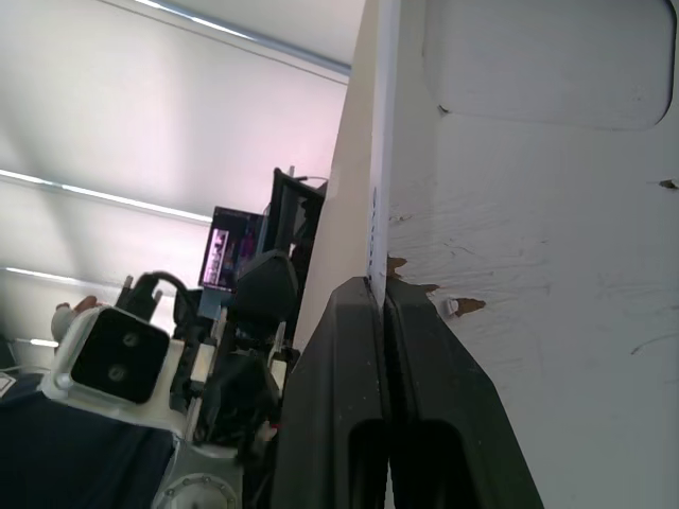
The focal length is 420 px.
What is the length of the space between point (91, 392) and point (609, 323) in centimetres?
21.5

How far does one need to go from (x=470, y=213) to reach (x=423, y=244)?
15 mm

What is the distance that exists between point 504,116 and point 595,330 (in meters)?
0.06

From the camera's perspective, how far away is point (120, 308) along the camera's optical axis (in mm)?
228

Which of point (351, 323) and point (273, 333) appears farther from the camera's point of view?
point (273, 333)

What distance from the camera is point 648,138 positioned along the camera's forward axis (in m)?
0.12

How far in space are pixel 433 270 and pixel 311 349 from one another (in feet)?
0.16

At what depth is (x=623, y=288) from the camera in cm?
11.4

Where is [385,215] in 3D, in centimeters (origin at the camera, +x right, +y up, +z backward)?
(1.1, 0.8, -8.6)

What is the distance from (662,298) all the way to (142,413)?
22.4 cm

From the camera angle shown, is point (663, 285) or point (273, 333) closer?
point (663, 285)

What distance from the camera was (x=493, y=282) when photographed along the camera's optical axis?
0.11m

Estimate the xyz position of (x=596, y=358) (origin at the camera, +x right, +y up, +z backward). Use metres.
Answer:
(0.069, -0.027, -0.109)

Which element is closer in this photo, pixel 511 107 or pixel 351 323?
pixel 351 323

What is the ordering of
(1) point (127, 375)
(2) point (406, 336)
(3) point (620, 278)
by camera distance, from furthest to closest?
(1) point (127, 375) → (3) point (620, 278) → (2) point (406, 336)

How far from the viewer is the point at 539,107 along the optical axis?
11.7 cm

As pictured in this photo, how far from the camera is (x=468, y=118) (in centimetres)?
11.4

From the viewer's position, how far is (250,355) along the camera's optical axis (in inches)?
8.68

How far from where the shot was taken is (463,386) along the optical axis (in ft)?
0.21

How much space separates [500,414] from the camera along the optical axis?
0.200 ft

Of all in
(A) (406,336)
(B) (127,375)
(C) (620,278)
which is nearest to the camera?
(A) (406,336)

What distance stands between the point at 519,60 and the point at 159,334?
0.21 m

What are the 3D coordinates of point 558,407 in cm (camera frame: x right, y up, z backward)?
(5.7, -3.9, -10.6)
